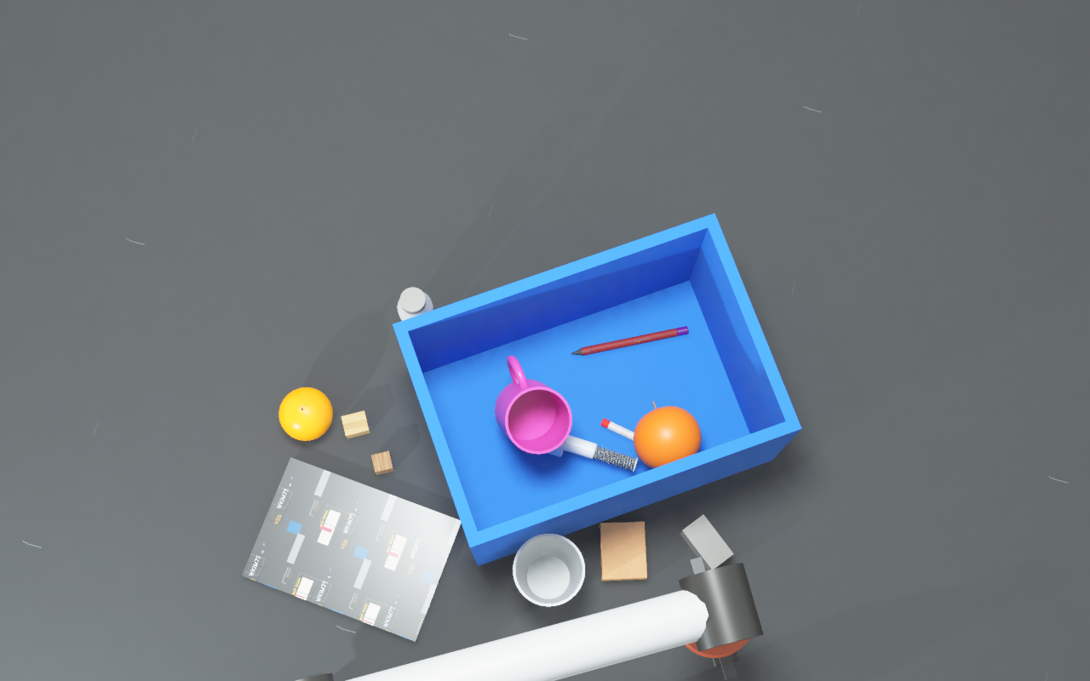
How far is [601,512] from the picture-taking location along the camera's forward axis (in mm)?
1746

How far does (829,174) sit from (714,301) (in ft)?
0.89

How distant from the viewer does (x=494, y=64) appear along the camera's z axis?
1990mm

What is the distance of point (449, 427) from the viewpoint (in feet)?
6.15

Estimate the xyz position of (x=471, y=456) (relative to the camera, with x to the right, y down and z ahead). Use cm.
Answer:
(-9.0, 14.2, 186.6)

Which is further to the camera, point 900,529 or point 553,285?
point 900,529

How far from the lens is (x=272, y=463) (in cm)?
186.7

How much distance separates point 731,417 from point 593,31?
540 mm

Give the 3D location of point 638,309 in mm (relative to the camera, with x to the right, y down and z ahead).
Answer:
(116, -39, 1911)

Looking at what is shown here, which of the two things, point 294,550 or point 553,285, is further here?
point 294,550

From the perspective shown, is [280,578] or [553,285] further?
[280,578]

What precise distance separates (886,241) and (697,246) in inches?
11.92

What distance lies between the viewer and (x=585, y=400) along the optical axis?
1883 mm

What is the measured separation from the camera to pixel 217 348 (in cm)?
190.0

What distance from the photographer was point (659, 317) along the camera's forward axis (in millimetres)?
1908

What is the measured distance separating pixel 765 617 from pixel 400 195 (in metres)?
0.69

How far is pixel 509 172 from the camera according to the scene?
1.96 metres

